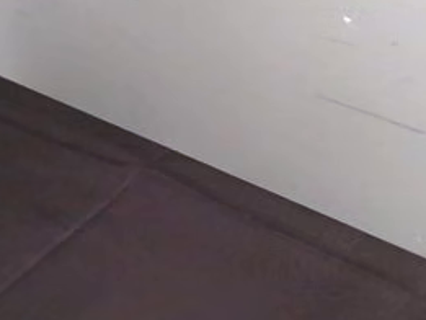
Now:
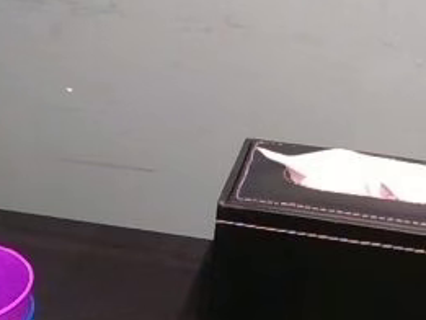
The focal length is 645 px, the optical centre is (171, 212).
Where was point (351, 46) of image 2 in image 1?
out of view
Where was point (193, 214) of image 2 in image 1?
out of view
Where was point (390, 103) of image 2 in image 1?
out of view
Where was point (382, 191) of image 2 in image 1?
out of view
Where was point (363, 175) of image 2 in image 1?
out of view
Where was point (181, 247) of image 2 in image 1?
out of view
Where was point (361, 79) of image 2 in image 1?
out of view
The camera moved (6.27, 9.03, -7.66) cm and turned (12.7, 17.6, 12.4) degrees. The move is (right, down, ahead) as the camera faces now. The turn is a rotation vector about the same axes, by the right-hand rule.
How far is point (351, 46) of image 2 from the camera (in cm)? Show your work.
Match in image 1: out of view, so can't triangulate
Estimated depth ≈ 68.2 cm
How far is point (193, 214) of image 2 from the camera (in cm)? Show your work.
Match in image 1: out of view, so can't triangulate
Estimated depth ≈ 79.6 cm
